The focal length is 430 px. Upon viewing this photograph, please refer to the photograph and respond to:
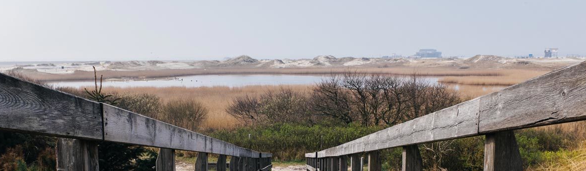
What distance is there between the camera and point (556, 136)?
1413 centimetres

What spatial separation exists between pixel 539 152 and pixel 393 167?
3809mm

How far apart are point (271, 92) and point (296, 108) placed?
481cm

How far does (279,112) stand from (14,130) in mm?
21900

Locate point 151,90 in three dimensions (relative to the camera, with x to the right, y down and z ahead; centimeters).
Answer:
(-1244, 48, 3750)

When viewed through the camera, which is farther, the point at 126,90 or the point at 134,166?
the point at 126,90

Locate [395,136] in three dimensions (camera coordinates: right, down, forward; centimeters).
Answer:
(62, 31, 258)

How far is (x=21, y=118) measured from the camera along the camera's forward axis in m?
1.17

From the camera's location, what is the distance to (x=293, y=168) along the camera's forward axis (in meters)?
13.5

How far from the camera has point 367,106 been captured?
21.3 metres

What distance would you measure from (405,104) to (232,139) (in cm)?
888

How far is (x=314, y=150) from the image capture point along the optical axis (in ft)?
50.9

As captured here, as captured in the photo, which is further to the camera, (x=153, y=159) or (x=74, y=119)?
(x=153, y=159)

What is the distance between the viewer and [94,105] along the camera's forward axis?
149cm

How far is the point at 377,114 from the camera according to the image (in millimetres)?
20850

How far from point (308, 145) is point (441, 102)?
7.80 metres

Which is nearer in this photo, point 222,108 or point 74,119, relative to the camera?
point 74,119

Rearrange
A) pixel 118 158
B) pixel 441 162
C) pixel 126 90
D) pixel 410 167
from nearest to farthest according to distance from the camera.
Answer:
pixel 410 167 → pixel 118 158 → pixel 441 162 → pixel 126 90

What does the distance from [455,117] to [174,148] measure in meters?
1.61

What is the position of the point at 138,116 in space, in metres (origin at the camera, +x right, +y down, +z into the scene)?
(-0.68, 0.14, 1.89)

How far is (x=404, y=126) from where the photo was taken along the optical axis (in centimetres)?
244

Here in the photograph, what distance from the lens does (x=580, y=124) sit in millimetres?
16490

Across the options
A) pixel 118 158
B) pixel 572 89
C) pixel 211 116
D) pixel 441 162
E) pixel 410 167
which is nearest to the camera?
pixel 572 89
